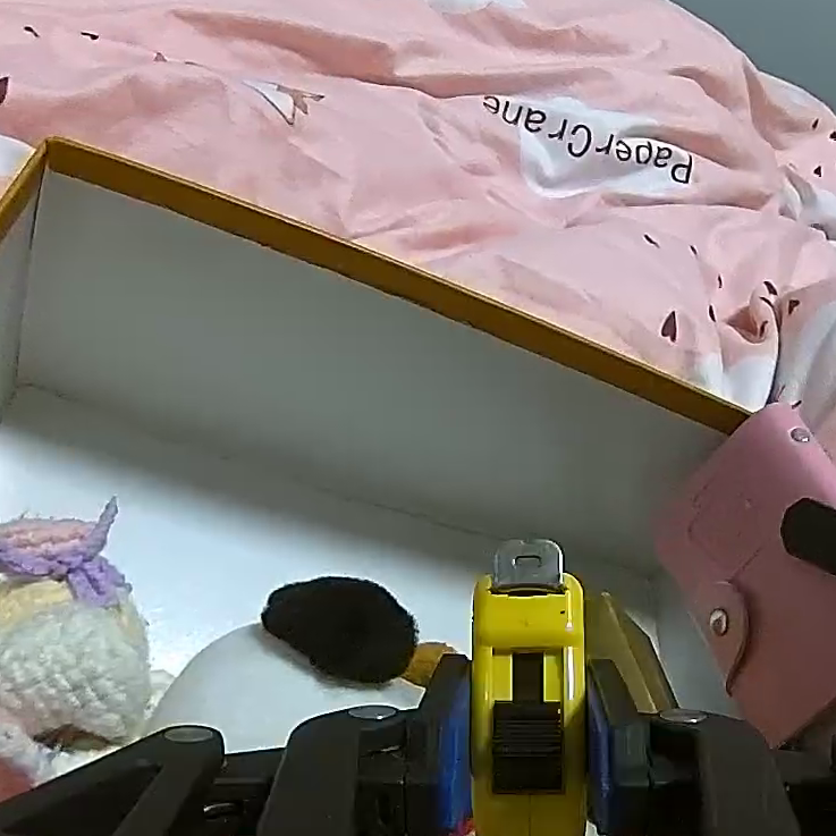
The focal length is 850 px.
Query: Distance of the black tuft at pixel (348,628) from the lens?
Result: It's 7.5 in away.
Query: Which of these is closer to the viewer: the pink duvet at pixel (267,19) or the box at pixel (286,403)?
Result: The box is nearer.
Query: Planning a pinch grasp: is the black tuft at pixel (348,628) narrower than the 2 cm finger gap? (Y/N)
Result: N
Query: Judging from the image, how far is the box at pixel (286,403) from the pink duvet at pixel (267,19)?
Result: Somewhere around 12.9 in.
